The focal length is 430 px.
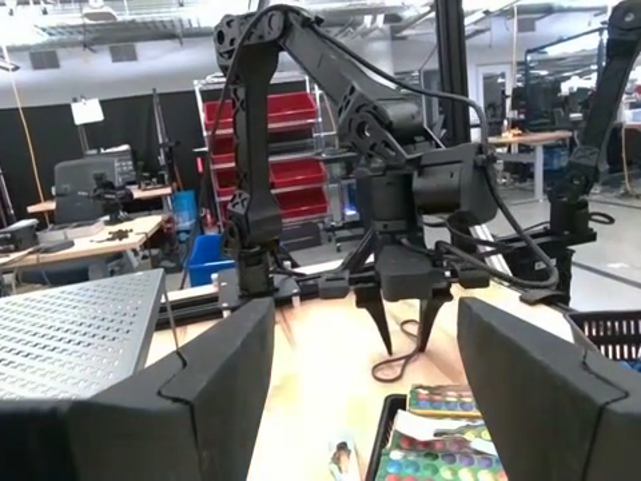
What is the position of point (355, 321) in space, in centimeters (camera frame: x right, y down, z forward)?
(4.8, 11.0, 59.0)

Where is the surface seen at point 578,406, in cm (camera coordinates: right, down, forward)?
(3.8, 2.4, 6.2)

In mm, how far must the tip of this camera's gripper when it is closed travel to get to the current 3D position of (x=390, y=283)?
286

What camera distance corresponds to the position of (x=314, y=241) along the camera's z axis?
3814 millimetres

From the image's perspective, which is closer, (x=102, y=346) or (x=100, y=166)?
(x=102, y=346)

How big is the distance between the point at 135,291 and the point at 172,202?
11.719 ft

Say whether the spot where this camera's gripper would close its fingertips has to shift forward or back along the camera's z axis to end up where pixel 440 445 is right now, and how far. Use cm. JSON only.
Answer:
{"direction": "forward", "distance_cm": 9.3}

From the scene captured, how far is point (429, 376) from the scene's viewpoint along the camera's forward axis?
44.1 cm

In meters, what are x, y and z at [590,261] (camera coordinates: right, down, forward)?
(1.941, 0.149, 3.046)

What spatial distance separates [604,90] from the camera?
0.722 meters

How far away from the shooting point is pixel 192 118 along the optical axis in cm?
411.9

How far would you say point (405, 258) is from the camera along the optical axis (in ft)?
1.354

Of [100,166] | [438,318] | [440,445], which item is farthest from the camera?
[100,166]

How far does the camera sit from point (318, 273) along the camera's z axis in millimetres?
749

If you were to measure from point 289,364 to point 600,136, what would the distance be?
0.667m

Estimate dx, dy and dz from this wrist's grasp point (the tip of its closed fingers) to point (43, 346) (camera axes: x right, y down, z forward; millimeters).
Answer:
(-204, 53, 191)

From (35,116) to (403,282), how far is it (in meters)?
4.395

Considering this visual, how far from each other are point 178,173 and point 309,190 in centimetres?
123.7

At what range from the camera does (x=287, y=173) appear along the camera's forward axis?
3.656 m

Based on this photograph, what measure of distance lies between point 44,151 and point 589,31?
18.181ft

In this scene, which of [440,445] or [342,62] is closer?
[440,445]

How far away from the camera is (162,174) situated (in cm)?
389.2

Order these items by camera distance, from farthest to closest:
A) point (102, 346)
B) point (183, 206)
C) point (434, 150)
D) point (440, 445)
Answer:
point (183, 206) → point (434, 150) → point (102, 346) → point (440, 445)

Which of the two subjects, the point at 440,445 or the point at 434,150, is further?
the point at 434,150

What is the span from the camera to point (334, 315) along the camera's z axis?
0.620 meters

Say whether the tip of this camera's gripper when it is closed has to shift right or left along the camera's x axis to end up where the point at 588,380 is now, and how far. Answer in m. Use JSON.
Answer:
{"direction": "right", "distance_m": 0.028}

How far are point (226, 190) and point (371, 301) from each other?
3.866m
